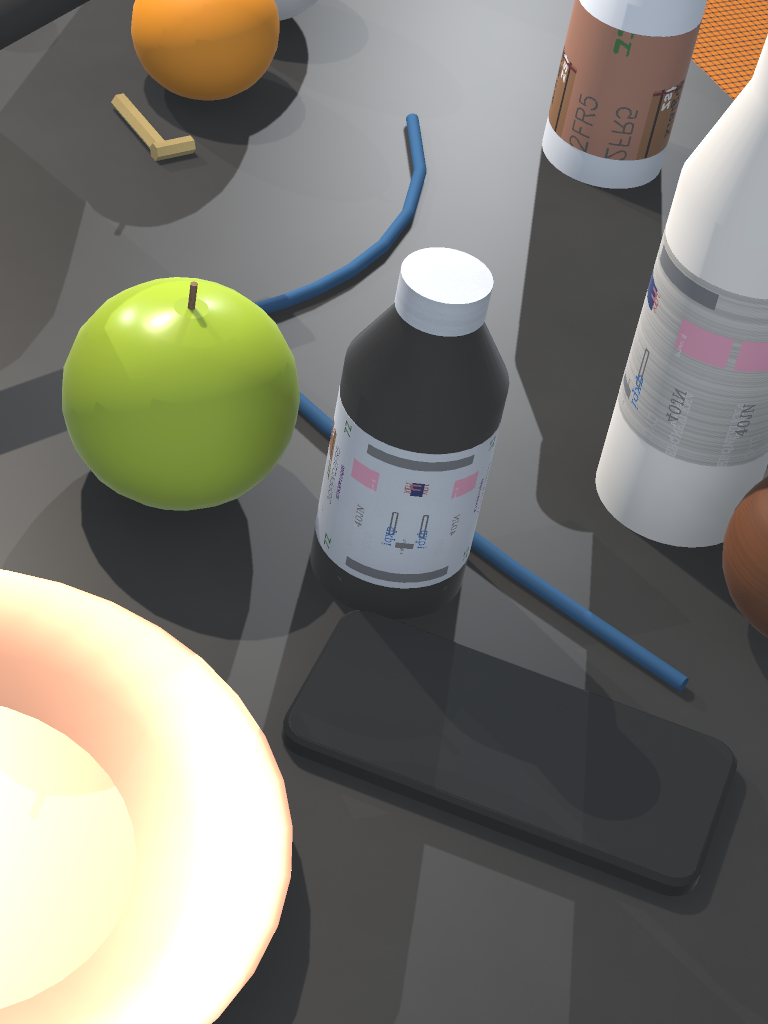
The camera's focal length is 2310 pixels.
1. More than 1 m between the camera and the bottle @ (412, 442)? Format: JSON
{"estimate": false}
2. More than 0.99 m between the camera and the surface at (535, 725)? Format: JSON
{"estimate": false}
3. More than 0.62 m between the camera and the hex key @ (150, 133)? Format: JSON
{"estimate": true}
